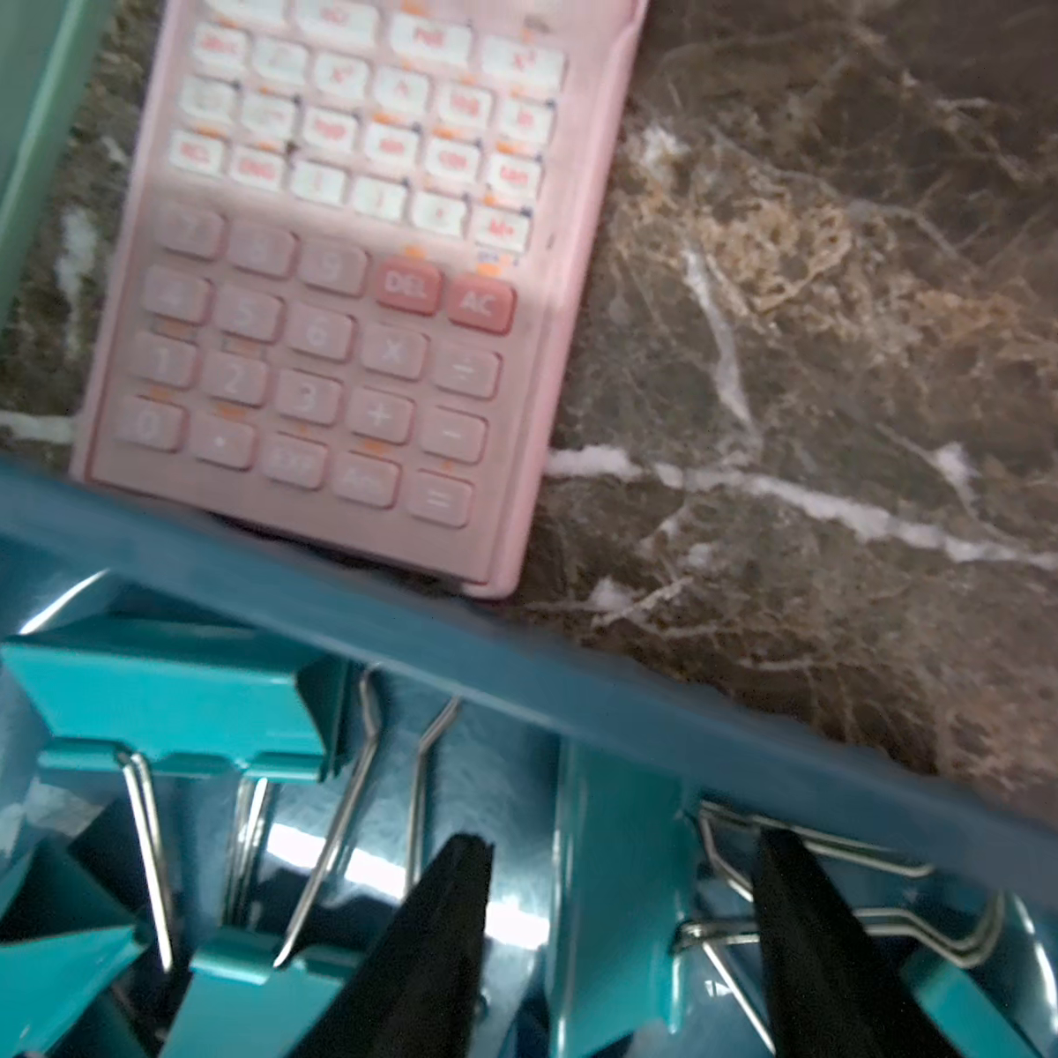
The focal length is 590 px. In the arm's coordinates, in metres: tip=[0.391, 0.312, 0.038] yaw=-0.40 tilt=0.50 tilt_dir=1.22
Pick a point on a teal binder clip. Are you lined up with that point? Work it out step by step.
Teal binder clip: pixel (622, 835)
Going straight down, the gripper lands at: (616, 838)
Error right in the picture ≈ 0.001 m
Error up in the picture ≈ 0.000 m
Picture right, in the arm's axes = (cos(yaw), sin(yaw)) = (cos(-0.40), sin(-0.40)) = (0.921, -0.389)
Picture up, in the arm's axes = (-sin(yaw), cos(yaw)) = (0.389, 0.921)
Move = error right × picture right + error up × picture up = 0.001 × (0.921, -0.389) + 0.000 × (0.389, 0.921) = (0.001, 0.000) m
Goal = tip + move = (0.391, 0.312) + (0.001, 0.000) = (0.392, 0.312) m
Length of the move = √(0.001² + 0.000²) = 0.001 m
Lined up (within 0.02 m)? 0.001 < 0.02, so yes
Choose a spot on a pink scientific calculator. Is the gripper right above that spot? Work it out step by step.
Pink scientific calculator: pixel (368, 178)
Going straight down, the gripper lands at: (616, 838)
Error right in the picture ≈ -0.043 m
Error up in the picture ≈ 0.106 m
Picture right, in the arm's axes = (cos(yaw), sin(yaw)) = (cos(-0.40), sin(-0.40)) = (0.921, -0.389)
Picture up, in the arm's axes = (-sin(yaw), cos(yaw)) = (0.389, 0.921)
Move = error right × picture right + error up × picture up = -0.043 × (0.921, -0.389) + 0.106 × (0.389, 0.921) = (0.002, 0.114) m
Goal = tip + move = (0.391, 0.312) + (0.002, 0.114) = (0.393, 0.426) m
Length of the move = √(0.002² + 0.114²) = 0.114 m
Lined up (within 0.02 m)? 0.114 ≥ 0.02, so no
